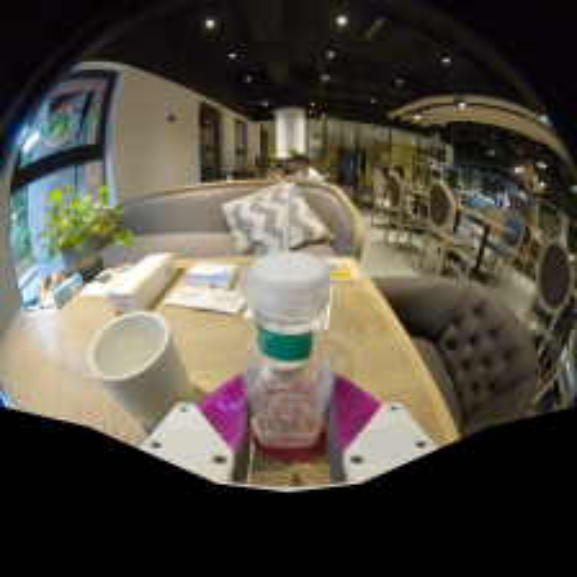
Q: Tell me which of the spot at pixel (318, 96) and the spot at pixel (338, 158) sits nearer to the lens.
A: The spot at pixel (318, 96)
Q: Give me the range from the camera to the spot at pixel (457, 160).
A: About 414 cm
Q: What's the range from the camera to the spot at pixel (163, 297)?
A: About 38 cm
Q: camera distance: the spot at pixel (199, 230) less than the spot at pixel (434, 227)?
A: Yes
